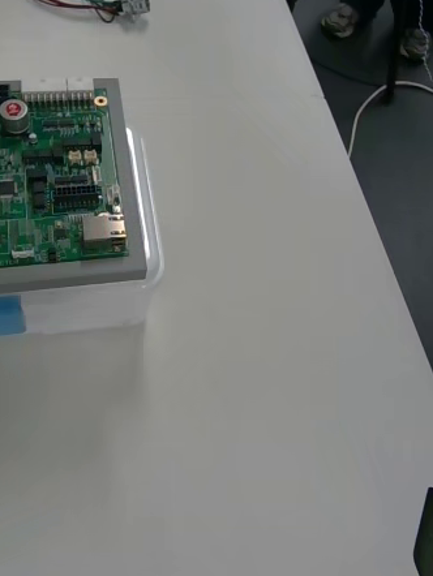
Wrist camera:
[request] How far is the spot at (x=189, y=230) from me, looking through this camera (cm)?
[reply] 49.7 cm
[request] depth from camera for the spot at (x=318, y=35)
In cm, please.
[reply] 174.8 cm
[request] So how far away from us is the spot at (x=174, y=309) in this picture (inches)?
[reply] 18.1 in
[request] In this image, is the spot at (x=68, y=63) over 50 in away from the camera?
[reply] no
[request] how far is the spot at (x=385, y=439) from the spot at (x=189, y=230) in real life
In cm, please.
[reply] 25.5 cm
